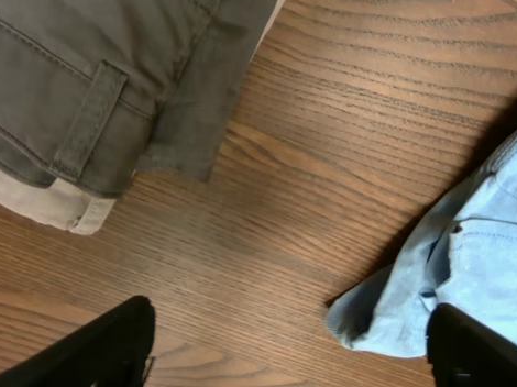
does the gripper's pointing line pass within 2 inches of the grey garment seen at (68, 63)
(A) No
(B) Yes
(A)

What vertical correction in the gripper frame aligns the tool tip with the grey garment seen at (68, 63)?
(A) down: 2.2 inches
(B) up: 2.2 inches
(B)

